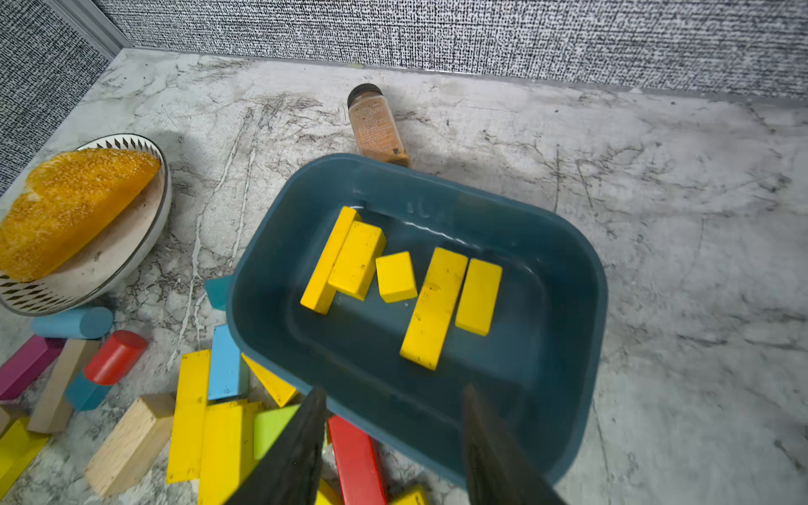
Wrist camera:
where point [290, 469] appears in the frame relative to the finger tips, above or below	below
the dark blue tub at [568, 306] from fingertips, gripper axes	right by 12.2 cm, down by 3.7 cm, forward by 9.8 cm
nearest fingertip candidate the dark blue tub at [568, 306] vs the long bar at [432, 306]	the long bar
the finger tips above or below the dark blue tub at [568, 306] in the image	below
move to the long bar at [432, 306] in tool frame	right by 3.1 cm, down by 5.7 cm, forward by 12.4 cm
